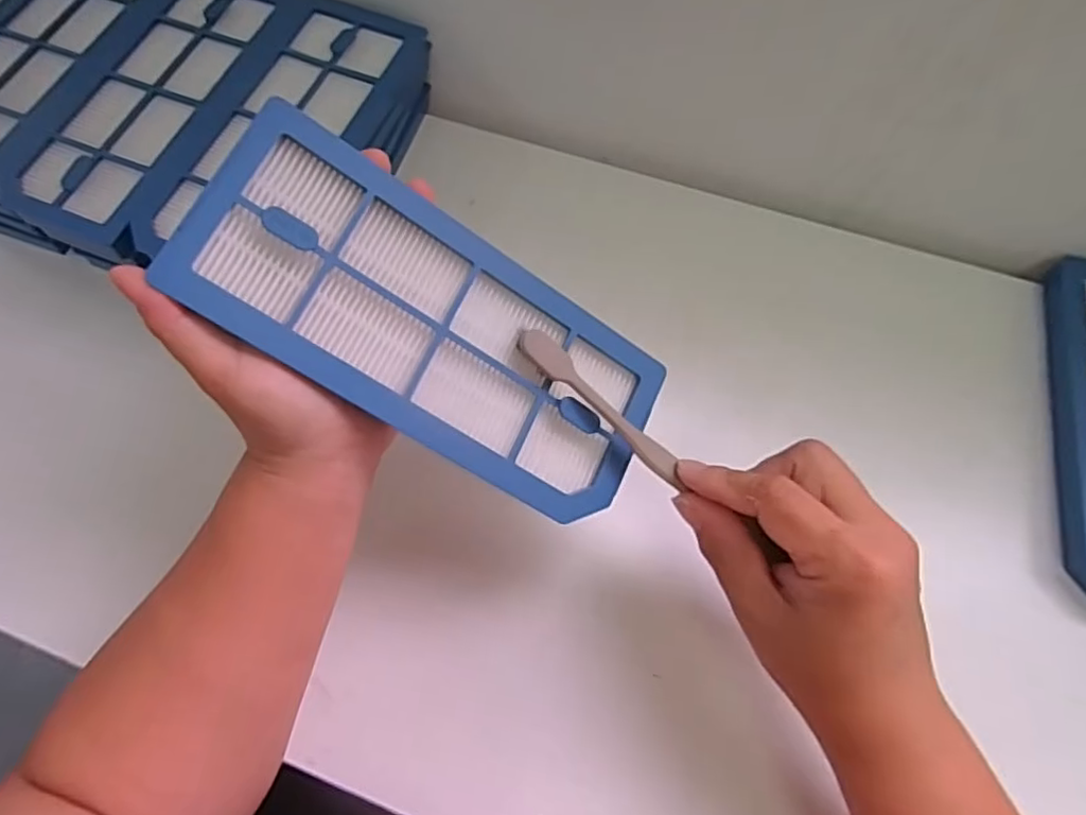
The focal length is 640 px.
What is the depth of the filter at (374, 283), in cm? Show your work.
Edge pixels: (204, 188), (622, 476)
True size ~ 20.9 cm
Size in pixels = sqrt((622 - 204)**2 + (476 - 188)**2) = 508 px
Depth = focal length * true size / size in pixels = 640 * 20.9 / 508 = 26.3 cm
